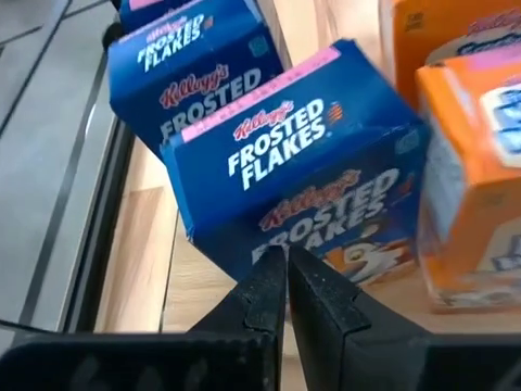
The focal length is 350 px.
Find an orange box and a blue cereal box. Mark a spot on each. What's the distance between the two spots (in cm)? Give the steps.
Orange box: pixel (507, 231), depth ≈ 9.5 cm
Blue cereal box: pixel (295, 167), depth ≈ 9.3 cm
Difference across the image ≈ 6.1 cm
Depth difference = 9.5 − 9.3 = 0.2 cm
Distance = √(difference across the image² + depth difference²) = √(6.1² + 0.2²) = 6.1 cm
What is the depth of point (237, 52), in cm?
13.9
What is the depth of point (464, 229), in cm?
9.6
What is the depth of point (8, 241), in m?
1.72
